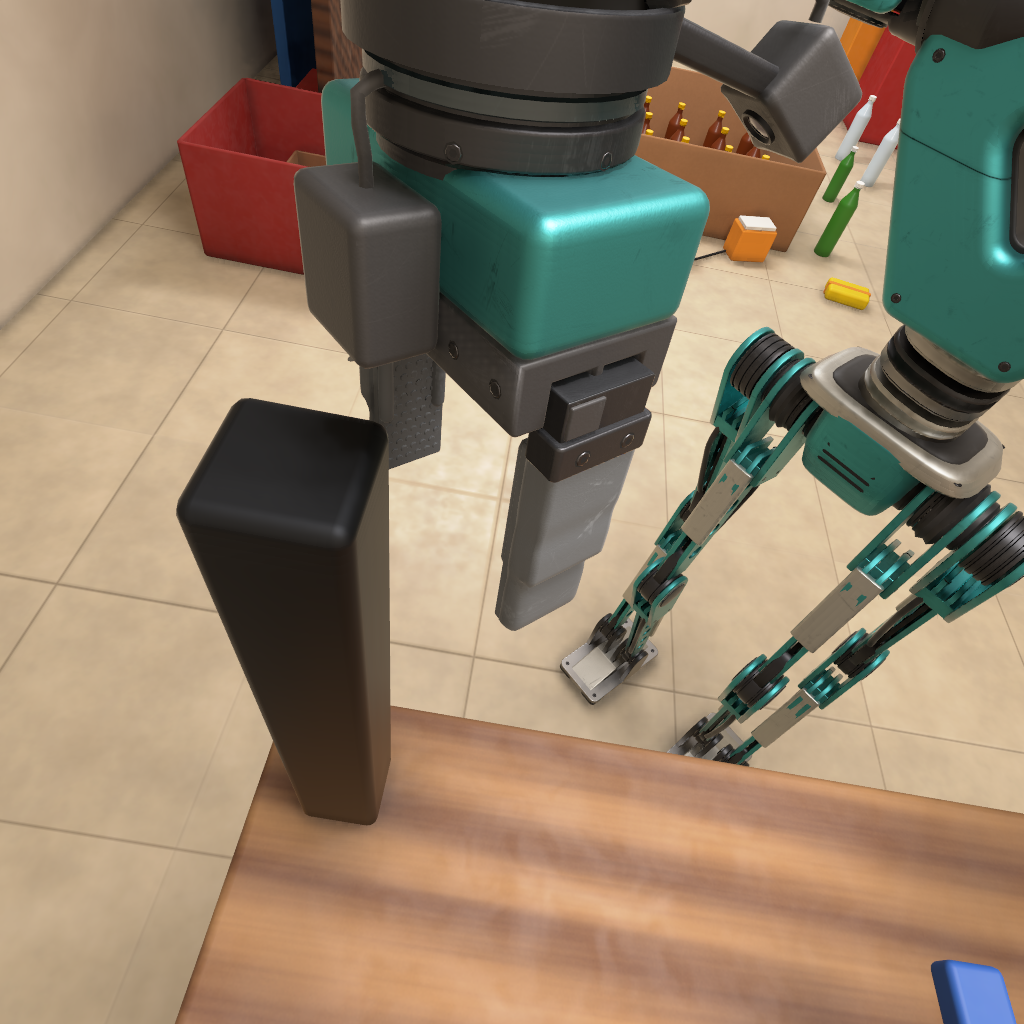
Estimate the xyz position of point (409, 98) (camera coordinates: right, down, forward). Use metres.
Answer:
(-0.020, -0.081, 0.128)

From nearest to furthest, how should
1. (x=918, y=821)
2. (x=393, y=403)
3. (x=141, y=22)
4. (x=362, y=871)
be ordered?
(x=393, y=403) → (x=362, y=871) → (x=918, y=821) → (x=141, y=22)

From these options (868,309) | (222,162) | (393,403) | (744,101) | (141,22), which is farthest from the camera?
(868,309)

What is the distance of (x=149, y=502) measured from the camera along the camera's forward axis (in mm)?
1546

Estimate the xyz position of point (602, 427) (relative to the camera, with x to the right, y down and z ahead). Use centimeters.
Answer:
(2.2, -2.1, 16.0)

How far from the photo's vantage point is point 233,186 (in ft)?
6.42

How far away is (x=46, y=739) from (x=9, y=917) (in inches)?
11.24

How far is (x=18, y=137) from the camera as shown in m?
1.76

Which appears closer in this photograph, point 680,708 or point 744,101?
point 744,101

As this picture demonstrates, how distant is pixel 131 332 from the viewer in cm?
188.7

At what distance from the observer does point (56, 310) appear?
1.90 meters

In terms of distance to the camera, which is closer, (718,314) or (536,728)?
(536,728)

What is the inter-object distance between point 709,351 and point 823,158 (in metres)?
2.00

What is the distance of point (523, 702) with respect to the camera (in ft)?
4.52

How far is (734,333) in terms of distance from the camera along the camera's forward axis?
7.614ft

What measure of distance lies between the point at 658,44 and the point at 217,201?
226.3cm

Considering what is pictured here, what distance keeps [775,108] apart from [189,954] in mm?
1327

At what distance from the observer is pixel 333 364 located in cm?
192.6

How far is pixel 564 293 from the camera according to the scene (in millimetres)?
130

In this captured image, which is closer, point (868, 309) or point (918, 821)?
point (918, 821)

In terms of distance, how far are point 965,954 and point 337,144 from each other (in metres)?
0.59

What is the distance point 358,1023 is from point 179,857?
0.94 meters

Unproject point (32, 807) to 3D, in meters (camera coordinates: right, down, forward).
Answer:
(-0.833, 0.513, 1.135)
